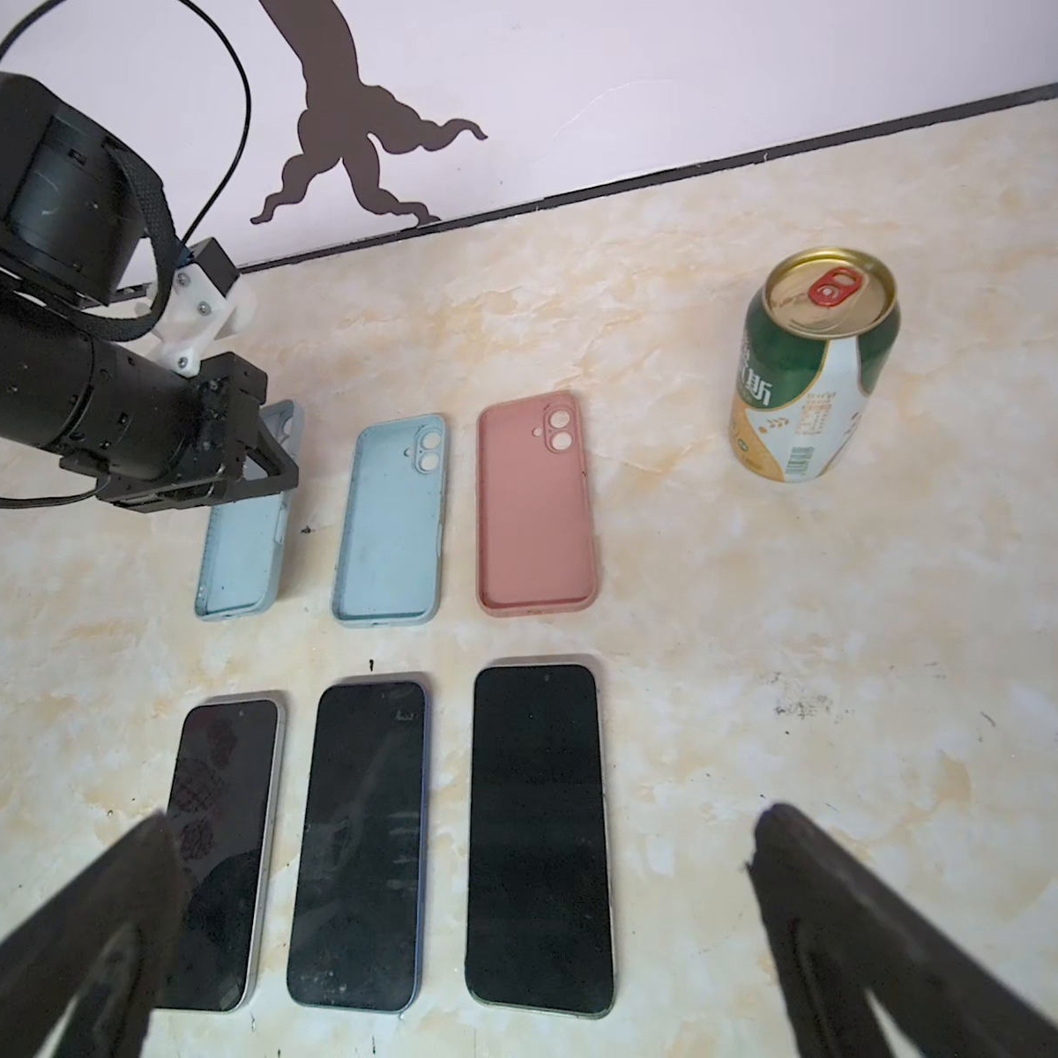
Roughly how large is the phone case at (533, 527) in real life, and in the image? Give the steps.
Physical span ≈ 15.2 cm
Opposite edges: (525, 398), (539, 612)
Apparent span = sqrt((539 - 525)^2 + (612 - 398)^2) = 214 px
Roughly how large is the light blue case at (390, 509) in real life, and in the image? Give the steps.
Physical span ≈ 15.1 cm
Opposite edges: (384, 625), (396, 420)
Apparent span = sqrt((396 - 384)^2 + (625 - 420)^2) = 205 px
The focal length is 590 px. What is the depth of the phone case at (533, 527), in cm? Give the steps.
Distance from the camera = focal length * physical span / apparent span = 590 * 15.2 / 214 = 41.9 cm
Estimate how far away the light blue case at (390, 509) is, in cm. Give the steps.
Distance from the camera = focal length * physical span / apparent span = 590 * 15.1 / 205 = 43.5 cm
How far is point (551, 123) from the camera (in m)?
0.53
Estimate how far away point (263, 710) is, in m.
0.37
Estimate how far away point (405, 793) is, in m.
0.33
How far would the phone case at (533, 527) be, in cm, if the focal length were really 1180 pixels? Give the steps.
Distance from the camera = focal length * physical span / apparent span = 1180 * 15.2 / 214 = 83.8 cm
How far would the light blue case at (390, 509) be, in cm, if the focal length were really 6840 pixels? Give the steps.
Distance from the camera = focal length * physical span / apparent span = 6840 * 15.1 / 205 = 503.8 cm
